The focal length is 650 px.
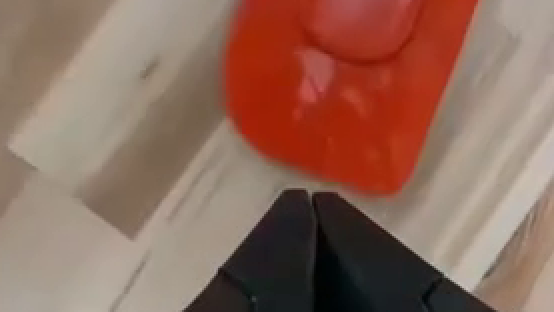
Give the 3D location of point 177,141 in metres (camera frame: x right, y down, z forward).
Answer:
(-0.028, -0.004, 0.182)

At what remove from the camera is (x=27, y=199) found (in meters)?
0.178

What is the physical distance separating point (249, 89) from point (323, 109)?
21 mm

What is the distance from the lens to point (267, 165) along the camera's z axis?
186mm

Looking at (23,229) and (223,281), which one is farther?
(23,229)

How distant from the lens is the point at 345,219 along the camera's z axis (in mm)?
93

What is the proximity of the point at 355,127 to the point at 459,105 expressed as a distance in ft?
0.112

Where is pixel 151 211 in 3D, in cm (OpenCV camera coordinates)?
(-3.6, 1.5, 18.2)

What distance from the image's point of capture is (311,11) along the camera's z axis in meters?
0.176

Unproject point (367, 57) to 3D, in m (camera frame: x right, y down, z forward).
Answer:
(0.024, -0.027, 0.177)

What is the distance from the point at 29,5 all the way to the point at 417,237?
12.9 centimetres

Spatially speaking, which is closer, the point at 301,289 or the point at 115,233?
the point at 301,289

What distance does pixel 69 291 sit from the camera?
18.0 centimetres

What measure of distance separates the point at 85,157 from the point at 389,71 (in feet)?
0.288

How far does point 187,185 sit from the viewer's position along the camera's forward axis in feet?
0.601

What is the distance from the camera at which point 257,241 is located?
0.085 m

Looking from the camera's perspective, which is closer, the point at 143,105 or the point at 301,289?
the point at 301,289

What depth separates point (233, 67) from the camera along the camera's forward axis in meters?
0.179

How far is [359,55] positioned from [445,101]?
0.032 meters

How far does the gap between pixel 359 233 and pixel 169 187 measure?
4.07 inches

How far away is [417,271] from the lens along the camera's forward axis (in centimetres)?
7.7
